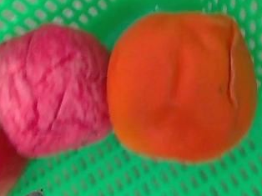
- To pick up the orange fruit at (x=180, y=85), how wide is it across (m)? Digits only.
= 0.066
